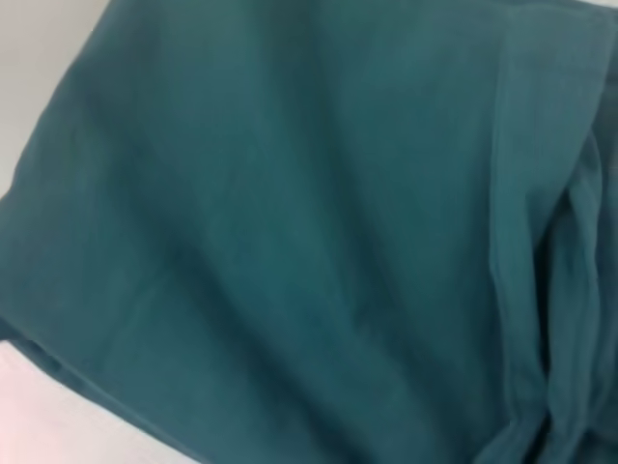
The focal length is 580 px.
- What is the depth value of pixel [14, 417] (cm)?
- 27.6 centimetres
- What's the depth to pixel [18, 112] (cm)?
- 30.9 centimetres
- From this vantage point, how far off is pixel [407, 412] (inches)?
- 9.3 inches
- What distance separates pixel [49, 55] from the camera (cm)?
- 31.4 centimetres
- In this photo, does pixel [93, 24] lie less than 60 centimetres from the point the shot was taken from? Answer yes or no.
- Yes
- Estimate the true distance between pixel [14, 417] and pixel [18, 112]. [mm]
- 153 millimetres
